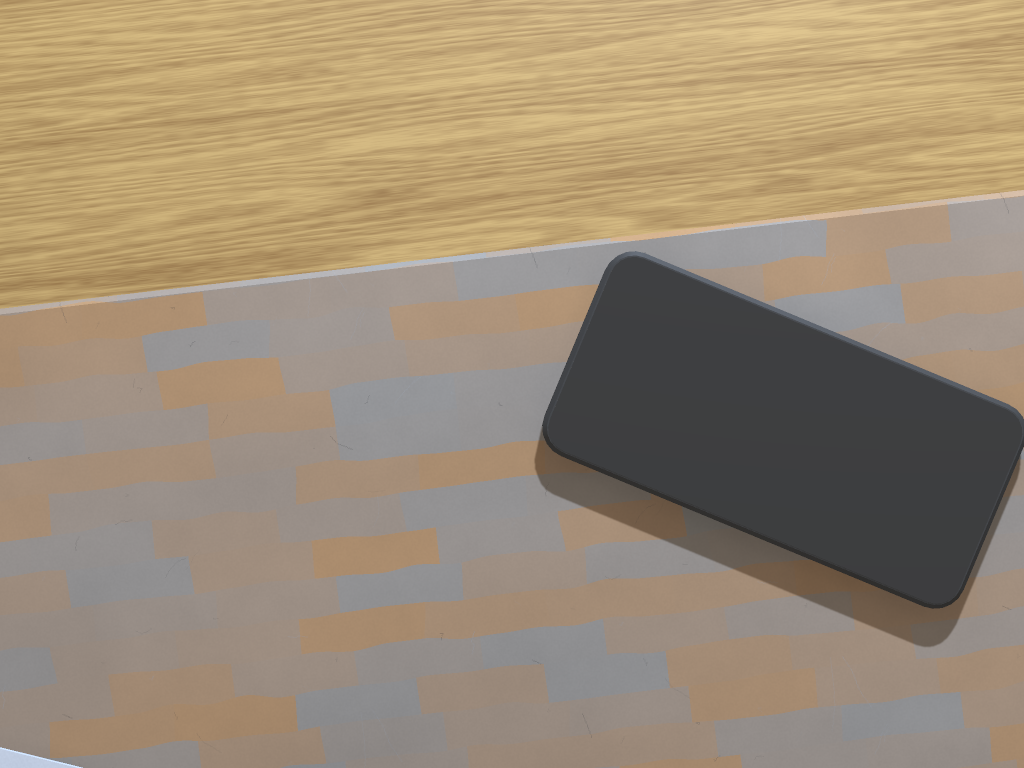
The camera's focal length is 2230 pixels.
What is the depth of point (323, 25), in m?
1.57
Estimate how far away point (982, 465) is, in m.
0.75
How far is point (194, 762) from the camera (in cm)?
76.5
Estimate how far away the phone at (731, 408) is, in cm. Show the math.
Real size ≈ 15.3 cm
Endpoints: (575, 343), (993, 517)
Apparent size = √((993 - 575)² + (517 - 343)²) = 453 px
Distance = focal length × real size / apparent size = 2230 × 15.3 / 453 = 75.3 cm
